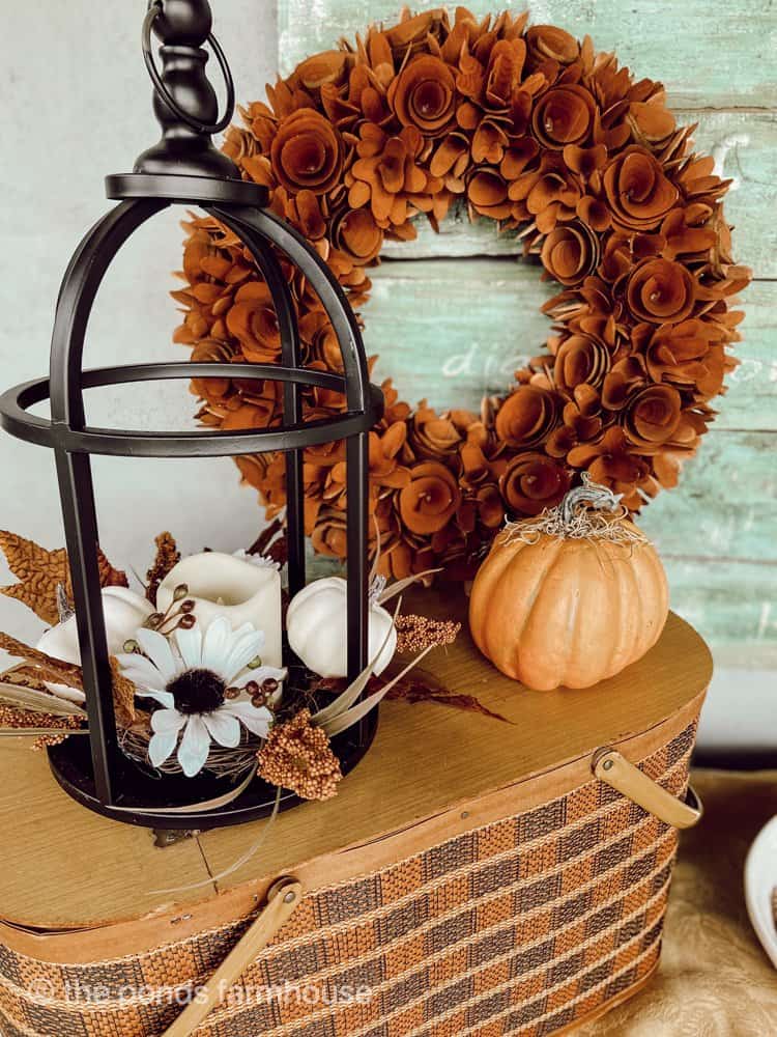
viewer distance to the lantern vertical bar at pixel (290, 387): 67.8 cm.
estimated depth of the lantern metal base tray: 60.3 cm.
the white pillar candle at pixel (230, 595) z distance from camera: 65.3 cm.
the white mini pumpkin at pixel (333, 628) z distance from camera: 64.0 cm.
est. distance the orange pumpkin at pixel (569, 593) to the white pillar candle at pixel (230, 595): 21.7 cm.
